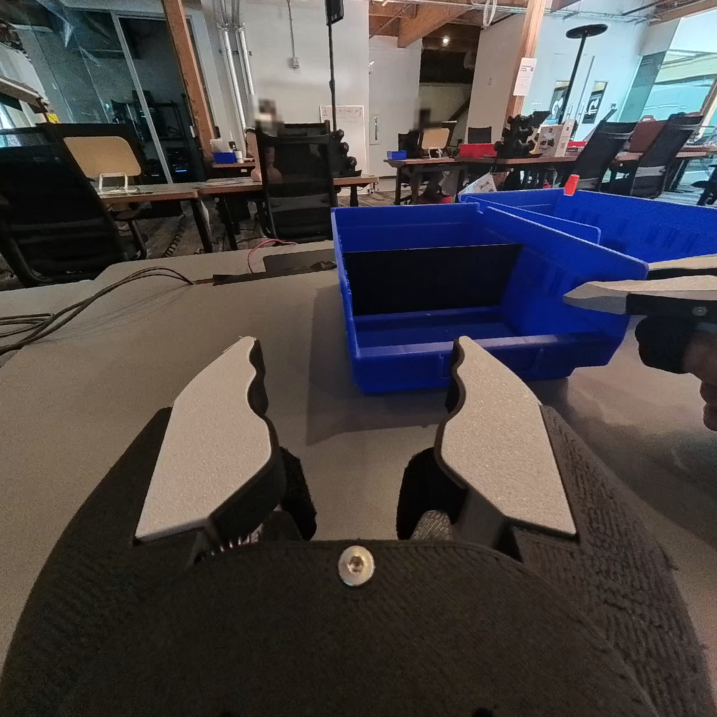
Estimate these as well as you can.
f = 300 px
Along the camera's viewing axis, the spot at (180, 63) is 11 feet out.
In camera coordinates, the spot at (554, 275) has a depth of 1 foot.
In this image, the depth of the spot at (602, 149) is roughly 8 feet.
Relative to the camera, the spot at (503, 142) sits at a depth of 8 feet.
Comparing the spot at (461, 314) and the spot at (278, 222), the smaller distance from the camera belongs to the spot at (461, 314).
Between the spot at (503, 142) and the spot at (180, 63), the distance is 12 feet.
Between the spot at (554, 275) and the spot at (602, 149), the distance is 10 feet.
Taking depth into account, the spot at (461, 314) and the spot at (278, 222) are 7 feet apart.
